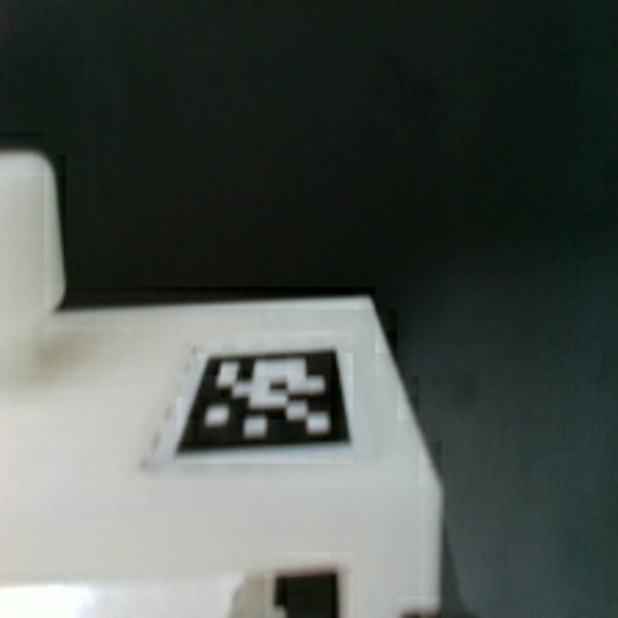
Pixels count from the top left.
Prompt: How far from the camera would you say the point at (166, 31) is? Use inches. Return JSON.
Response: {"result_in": 4}

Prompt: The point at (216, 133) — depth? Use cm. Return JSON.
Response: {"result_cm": 9}

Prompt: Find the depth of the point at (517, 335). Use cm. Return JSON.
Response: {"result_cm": 10}

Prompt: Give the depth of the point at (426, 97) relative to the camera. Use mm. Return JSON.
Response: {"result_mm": 92}

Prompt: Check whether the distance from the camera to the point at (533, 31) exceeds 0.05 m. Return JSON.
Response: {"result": true}

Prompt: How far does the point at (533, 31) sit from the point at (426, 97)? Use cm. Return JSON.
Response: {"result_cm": 2}

